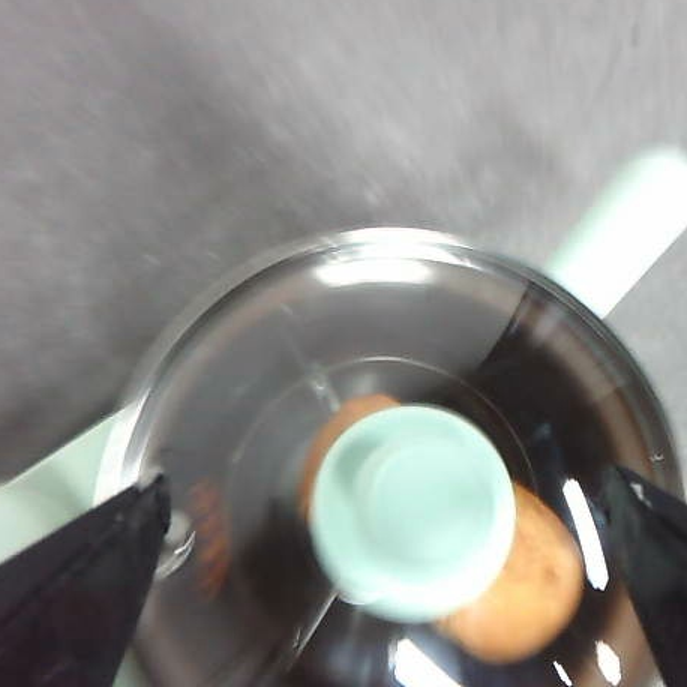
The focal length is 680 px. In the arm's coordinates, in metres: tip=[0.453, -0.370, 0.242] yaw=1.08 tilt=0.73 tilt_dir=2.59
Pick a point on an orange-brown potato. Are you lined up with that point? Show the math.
Orange-brown potato: at (531, 600)
Spot straight below the gripper: (386, 506)
Error right in the picture ≈ 0.044 m
Error up in the picture ≈ -0.019 m
Picture right, in the arm's axes = (cos(yaw), sin(yaw)) = (cos(1.08), sin(1.08)) = (0.471, 0.882)
Picture up, in the arm's axes = (-sin(yaw), cos(yaw)) = (-0.882, 0.471)
Move = error right × picture right + error up × picture up = 0.044 × (0.471, 0.882) + (-0.019) × (-0.882, 0.471) = (0.037, 0.030) m
Goal = tip + move = (0.453, -0.370) + (0.037, 0.030) = (0.490, -0.340) m
Distance to move = √(0.037² + 0.030²) = 0.048 m
Lined up (within 0.02 m)? 0.048 ≥ 0.02, so no
